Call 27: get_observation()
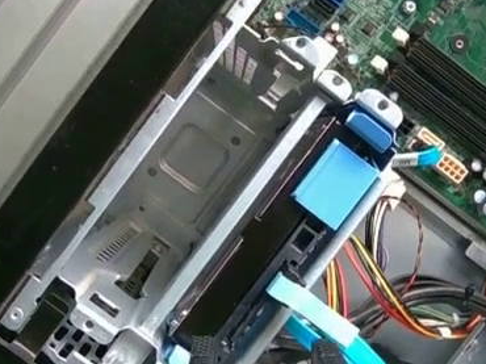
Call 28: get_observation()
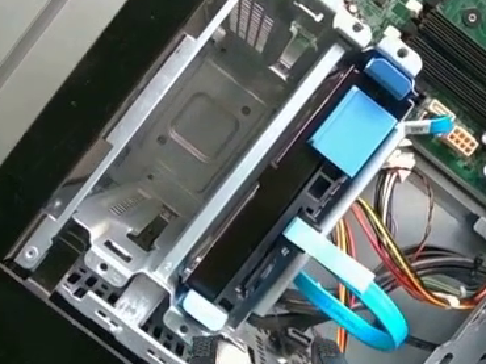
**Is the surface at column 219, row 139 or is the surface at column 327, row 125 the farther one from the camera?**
The surface at column 219, row 139 lies farther out.

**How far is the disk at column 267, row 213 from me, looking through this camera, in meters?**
It's about 0.188 meters away.

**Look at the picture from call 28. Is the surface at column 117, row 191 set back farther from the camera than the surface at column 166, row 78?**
Yes.

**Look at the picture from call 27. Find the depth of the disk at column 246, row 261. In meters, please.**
About 0.189 meters.

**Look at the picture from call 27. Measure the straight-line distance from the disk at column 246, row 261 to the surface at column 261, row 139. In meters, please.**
Around 0.155 meters.

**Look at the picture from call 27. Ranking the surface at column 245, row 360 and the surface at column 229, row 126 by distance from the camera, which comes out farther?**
The farther one is the surface at column 229, row 126.

